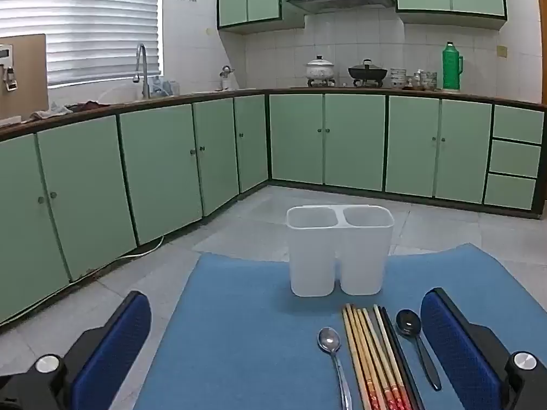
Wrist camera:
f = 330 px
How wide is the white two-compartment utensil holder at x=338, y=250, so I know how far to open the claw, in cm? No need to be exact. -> 14 cm
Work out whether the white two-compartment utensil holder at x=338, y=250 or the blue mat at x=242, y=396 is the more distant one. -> the white two-compartment utensil holder
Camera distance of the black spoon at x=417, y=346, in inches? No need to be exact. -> 15 in
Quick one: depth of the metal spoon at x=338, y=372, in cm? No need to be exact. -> 34 cm
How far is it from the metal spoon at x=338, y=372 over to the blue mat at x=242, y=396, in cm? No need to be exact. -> 11 cm
